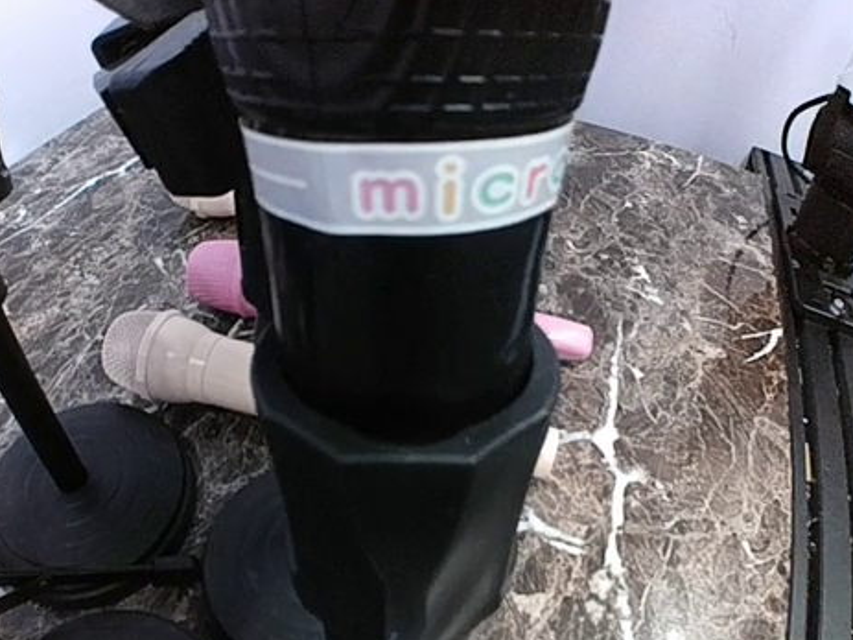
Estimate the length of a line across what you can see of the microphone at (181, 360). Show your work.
Real span ≈ 4.2 cm
Endpoints: (175, 402), (187, 320)
Span in the image = √((187 − 175)² + (402 − 320)²) = 83 px
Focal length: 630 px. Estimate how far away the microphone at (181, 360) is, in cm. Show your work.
Distance from the camera = focal length × real span ÷ span in the image = 630 × 4.2 ÷ 83 = 31.9 cm
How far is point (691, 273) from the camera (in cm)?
41.7
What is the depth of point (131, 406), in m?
0.308
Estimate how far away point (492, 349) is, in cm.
6.9
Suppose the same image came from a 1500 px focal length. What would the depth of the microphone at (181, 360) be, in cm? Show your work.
Distance from the camera = focal length × real span ÷ span in the image = 1500 × 4.2 ÷ 83 = 75.9 cm
